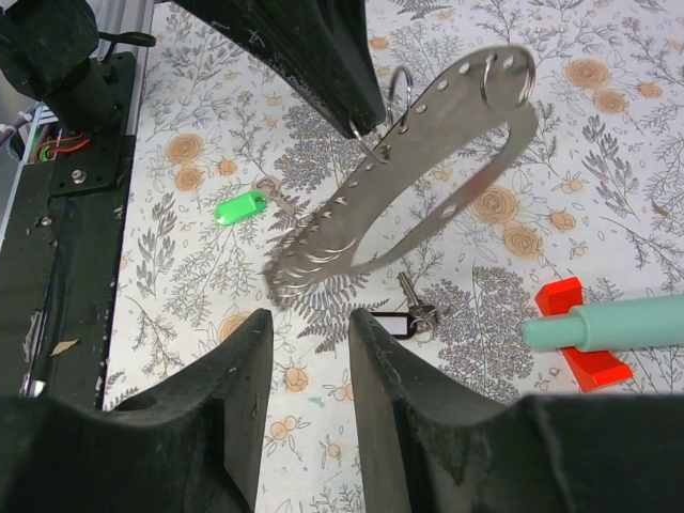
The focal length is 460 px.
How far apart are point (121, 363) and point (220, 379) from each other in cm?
32.4

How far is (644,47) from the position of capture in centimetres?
47.5

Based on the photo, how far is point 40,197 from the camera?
44.8 centimetres

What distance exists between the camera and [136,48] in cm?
54.3

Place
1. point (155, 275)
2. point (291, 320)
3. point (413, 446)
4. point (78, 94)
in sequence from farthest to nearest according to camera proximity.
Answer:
point (78, 94) → point (155, 275) → point (291, 320) → point (413, 446)

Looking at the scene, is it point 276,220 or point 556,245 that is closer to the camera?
point 556,245

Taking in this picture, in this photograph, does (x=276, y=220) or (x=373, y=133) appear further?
(x=373, y=133)

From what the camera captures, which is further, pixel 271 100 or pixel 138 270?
pixel 271 100

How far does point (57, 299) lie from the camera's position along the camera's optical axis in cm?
39.3

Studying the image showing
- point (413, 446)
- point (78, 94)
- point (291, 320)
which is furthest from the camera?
point (78, 94)

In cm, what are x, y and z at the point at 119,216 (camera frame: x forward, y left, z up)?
(43.1, 21.5, 3.8)

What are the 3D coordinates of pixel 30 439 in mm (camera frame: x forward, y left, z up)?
(31, 22, -13)

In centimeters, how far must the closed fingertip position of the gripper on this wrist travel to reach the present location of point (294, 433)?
21.1

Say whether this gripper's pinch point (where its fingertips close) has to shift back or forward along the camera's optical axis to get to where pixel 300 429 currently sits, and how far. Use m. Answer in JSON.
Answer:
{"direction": "forward", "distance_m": 0.182}

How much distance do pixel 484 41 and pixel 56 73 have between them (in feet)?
1.382

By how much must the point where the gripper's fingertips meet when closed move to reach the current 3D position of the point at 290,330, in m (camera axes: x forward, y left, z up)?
(0.217, 0.031, -0.039)

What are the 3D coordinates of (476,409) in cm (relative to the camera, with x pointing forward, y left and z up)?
(7.2, -2.0, -2.4)

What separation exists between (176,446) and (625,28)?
1.953 feet

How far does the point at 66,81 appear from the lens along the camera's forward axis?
0.414m

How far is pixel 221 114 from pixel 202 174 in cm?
7.9

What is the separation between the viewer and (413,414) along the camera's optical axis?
0.069m

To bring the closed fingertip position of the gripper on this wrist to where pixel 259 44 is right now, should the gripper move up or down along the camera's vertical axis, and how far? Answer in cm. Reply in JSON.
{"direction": "up", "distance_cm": 8.6}

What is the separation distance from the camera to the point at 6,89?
0.534 meters

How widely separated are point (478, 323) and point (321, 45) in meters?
0.266

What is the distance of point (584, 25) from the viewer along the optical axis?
1.633 feet

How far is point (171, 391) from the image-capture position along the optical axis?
80 mm

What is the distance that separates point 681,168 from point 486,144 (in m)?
0.159
